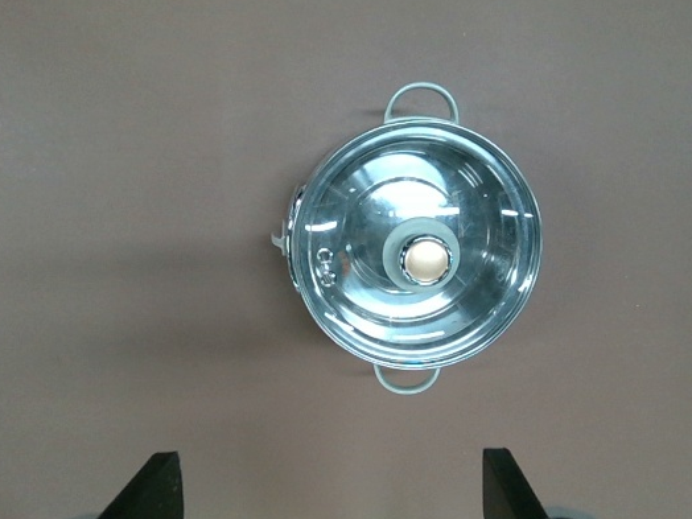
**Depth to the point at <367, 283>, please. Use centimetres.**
56.8 cm

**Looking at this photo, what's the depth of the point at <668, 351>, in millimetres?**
640 mm

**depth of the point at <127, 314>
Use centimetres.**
62.5 cm

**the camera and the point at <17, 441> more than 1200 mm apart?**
nope

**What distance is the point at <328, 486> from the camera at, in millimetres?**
666 mm

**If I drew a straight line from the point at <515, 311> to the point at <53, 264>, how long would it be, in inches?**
20.8 in

